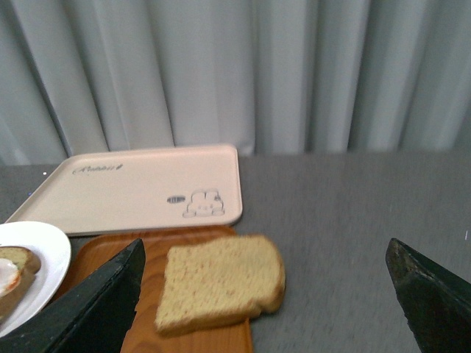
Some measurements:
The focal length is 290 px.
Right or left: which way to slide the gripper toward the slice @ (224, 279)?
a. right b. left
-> b
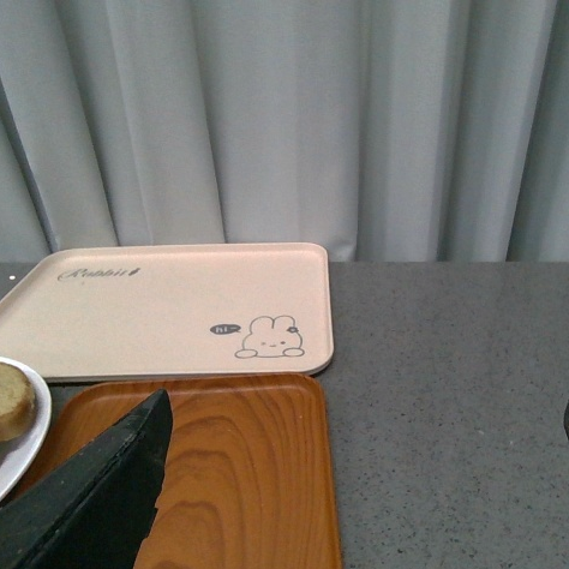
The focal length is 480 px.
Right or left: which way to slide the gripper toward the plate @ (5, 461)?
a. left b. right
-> a
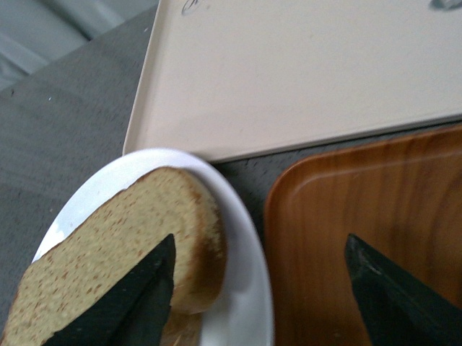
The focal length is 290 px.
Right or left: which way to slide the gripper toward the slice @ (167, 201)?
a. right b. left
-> b
